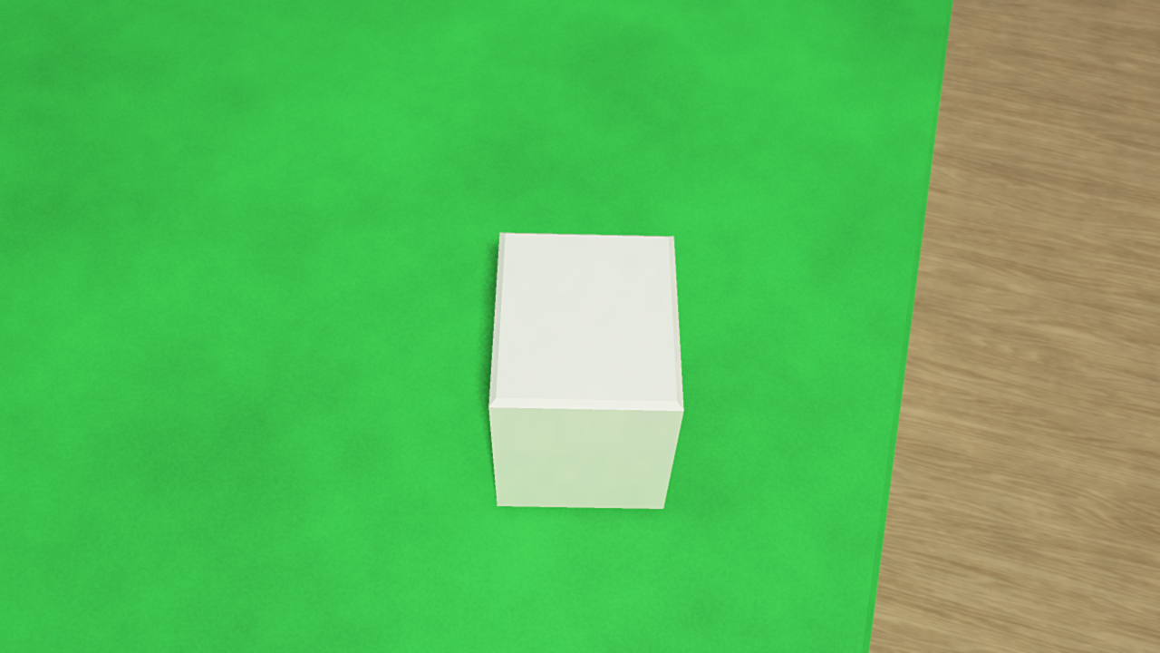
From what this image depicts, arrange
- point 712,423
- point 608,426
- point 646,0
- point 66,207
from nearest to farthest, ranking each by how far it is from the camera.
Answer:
1. point 608,426
2. point 712,423
3. point 66,207
4. point 646,0

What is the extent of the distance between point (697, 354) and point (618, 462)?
0.057m

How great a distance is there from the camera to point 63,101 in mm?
336

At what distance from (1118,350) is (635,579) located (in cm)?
106.0

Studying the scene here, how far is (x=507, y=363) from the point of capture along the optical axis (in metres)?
0.226

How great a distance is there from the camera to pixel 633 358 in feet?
0.745

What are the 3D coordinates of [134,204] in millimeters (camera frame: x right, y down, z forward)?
(-129, -35, 312)

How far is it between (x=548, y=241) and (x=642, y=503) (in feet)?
0.219

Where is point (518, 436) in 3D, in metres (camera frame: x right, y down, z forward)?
(-0.013, 0.024, 0.231)

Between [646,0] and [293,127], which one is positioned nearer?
[293,127]

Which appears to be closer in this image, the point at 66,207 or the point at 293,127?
the point at 66,207

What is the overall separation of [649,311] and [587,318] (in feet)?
0.045

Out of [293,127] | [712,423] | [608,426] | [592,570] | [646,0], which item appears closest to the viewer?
[608,426]

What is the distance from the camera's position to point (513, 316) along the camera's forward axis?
233 millimetres

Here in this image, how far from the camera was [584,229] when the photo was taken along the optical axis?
31.1 cm

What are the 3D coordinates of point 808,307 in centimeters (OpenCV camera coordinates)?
(6.3, -0.5, 29.8)

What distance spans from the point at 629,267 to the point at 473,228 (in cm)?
8.2

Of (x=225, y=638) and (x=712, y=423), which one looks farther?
(x=712, y=423)

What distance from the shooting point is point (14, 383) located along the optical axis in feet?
0.909

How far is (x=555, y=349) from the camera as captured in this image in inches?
8.98

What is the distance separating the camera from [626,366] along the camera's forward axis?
0.226 m

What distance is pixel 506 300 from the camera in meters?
0.235

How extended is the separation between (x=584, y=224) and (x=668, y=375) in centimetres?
9.8
